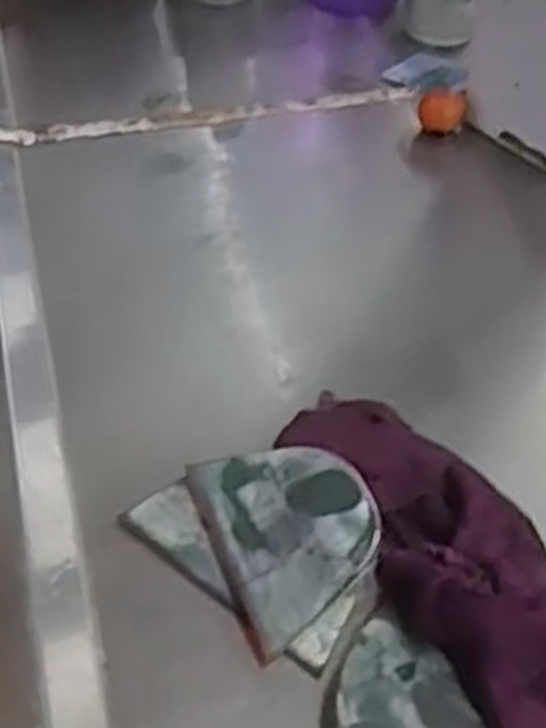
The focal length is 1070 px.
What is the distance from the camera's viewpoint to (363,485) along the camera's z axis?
416 millimetres

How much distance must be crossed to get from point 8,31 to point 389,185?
0.295 m

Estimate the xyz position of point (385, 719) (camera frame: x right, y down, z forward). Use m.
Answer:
(0.037, 0.116, 0.361)

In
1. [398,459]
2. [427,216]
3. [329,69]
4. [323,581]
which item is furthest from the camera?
[329,69]

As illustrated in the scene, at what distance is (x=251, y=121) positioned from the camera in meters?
0.661

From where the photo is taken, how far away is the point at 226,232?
0.567 meters

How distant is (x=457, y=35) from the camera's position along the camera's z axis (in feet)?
2.404

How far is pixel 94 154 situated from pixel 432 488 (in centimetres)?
31.1

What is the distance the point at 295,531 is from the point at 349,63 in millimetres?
415

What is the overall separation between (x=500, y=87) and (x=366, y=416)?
0.254 metres

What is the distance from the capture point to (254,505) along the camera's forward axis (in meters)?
0.414

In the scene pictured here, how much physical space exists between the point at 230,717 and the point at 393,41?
0.501m

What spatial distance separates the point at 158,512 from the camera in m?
0.424

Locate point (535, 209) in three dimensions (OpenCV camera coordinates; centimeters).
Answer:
(15.5, -9.1, 62.1)

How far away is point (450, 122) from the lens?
63.4cm

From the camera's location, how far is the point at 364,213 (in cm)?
67.0

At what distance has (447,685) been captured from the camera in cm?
37.1

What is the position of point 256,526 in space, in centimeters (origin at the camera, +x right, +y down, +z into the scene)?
(-0.6, 6.0, 40.8)

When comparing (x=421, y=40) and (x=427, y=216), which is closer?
(x=427, y=216)

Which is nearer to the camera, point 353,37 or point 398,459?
point 398,459

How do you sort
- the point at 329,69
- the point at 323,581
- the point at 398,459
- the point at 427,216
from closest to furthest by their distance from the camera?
1. the point at 323,581
2. the point at 398,459
3. the point at 427,216
4. the point at 329,69

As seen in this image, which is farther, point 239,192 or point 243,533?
point 239,192
